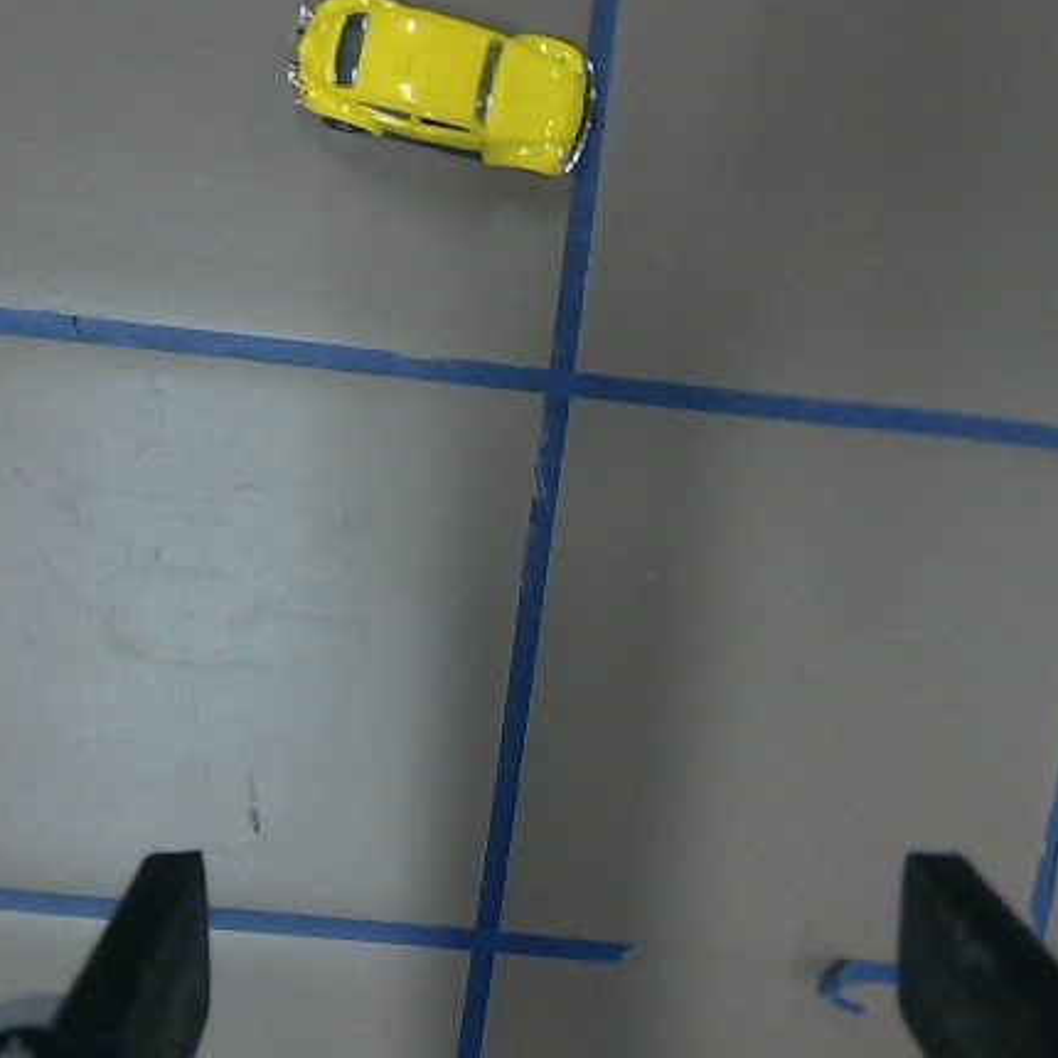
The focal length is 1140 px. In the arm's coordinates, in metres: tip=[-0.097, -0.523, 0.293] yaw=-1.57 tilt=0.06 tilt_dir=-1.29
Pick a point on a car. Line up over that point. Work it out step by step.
Car: pixel (382, 67)
Spot straight below the gripper: (451, 540)
Error right in the image ≈ -0.023 m
Error up in the image ≈ 0.176 m
Image right, in the arm's axes = (cos(yaw), sin(yaw)) = (cos(-1.57), sin(-1.57)) = (0.001, -1.000)
Image up, in the arm's axes = (-sin(yaw), cos(yaw)) = (1.000, 0.001)
Move = error right × image right + error up × image up = -0.023 × (0.001, -1.000) + 0.176 × (1.000, 0.001) = (0.176, 0.023) m
Target = tip + move = (-0.097, -0.523) + (0.176, 0.023) = (0.079, -0.500) m
Length of the move = √(0.176² + 0.023²) = 0.177 m
Already lined up (within 0.02 m)? 0.177 ≥ 0.02, so no
